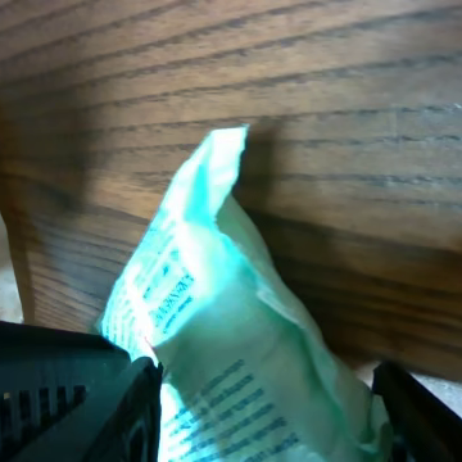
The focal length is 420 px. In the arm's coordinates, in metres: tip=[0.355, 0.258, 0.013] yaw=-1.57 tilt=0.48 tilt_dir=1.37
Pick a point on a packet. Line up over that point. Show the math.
Packet: at (265, 402)
Spot straight below the gripper: (276, 381)
Error right in the image ≈ 0.003 m
Error up in the image ≈ 0.003 m
Image right, in the arm's axes = (cos(yaw), sin(yaw)) = (cos(-1.57), sin(-1.57)) = (0.001, -1.000)
Image up, in the arm's axes = (-sin(yaw), cos(yaw)) = (1.000, 0.001)
Move = error right × image right + error up × image up = 0.003 × (0.001, -1.000) + 0.003 × (1.000, 0.001) = (0.003, -0.003) m
Goal = tip + move = (0.355, 0.258) + (0.003, -0.003) = (0.358, 0.255) m
Length of the move = √(0.003² + (-0.003)²) = 0.004 m
Lined up before the move (within 0.02 m)? 0.004 < 0.02, so yes
